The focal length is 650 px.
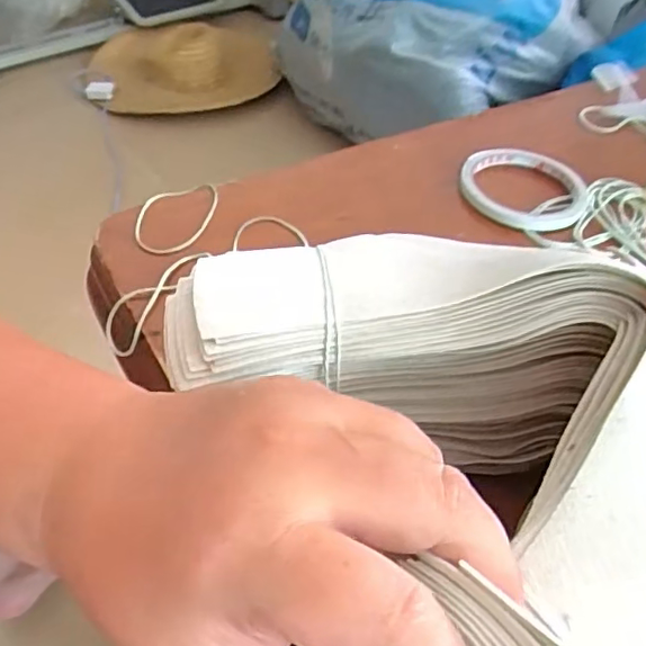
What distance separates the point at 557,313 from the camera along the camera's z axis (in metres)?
0.244

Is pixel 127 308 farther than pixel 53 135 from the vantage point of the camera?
No

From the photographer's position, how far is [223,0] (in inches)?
63.15

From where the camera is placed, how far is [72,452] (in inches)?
7.51

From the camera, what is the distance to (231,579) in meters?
0.141

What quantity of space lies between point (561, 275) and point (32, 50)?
1500 mm

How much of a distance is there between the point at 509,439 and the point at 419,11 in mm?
906

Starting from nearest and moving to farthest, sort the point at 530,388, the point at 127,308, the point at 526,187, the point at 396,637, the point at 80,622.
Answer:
the point at 396,637
the point at 530,388
the point at 127,308
the point at 526,187
the point at 80,622

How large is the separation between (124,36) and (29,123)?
29.5 centimetres

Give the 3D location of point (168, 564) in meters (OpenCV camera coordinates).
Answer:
(-0.036, 0.055, 0.149)

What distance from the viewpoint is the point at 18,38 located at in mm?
1507

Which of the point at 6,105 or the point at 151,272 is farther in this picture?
the point at 6,105

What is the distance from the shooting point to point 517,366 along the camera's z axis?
276mm

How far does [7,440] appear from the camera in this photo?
7.96 inches

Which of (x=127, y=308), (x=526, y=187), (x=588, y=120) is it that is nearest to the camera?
(x=127, y=308)

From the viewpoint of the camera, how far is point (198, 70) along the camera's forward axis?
1.332 m

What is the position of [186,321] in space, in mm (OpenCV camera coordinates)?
(-55, -1, 261)

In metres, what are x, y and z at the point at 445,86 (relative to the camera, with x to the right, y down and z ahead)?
(0.198, -0.384, 1.054)

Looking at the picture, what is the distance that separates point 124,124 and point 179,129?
0.363 ft

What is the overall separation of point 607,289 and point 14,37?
1.653m

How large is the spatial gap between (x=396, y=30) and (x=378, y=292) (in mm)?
910

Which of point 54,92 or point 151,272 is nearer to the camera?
point 151,272

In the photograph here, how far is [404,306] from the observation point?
256 millimetres
